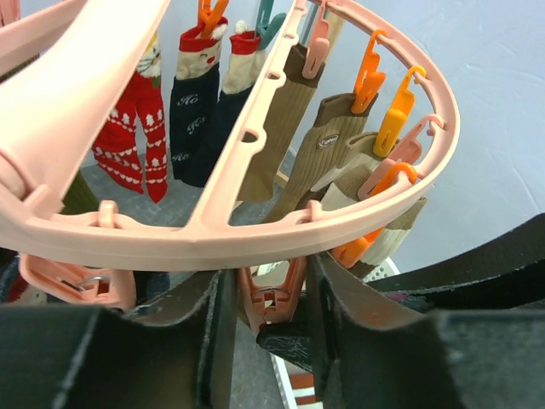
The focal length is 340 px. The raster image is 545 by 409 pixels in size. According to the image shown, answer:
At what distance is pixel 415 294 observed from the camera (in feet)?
0.454

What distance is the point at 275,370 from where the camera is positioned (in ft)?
1.530

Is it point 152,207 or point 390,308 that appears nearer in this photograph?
point 390,308

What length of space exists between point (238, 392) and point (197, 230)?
1.362ft

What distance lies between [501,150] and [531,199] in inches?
3.24

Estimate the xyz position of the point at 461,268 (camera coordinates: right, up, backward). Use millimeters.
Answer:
(75, -25, -134)

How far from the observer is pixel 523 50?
17.23 inches

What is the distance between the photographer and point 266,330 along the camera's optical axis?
14.7 cm

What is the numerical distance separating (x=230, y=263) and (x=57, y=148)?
0.069 meters

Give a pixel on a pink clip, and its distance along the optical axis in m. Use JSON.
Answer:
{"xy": [274, 311], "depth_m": 0.146}

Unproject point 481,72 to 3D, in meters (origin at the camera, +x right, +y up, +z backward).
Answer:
(0.295, 0.194, -0.477)

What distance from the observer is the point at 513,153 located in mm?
476

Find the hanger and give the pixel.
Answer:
(256, 243)

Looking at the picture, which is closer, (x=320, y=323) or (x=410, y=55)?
(x=320, y=323)

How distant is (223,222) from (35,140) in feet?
0.209

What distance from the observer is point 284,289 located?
0.139m

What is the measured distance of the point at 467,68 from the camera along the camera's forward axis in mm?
489

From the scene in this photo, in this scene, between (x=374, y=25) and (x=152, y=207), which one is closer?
(x=374, y=25)

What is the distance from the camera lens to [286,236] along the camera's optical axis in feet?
0.364
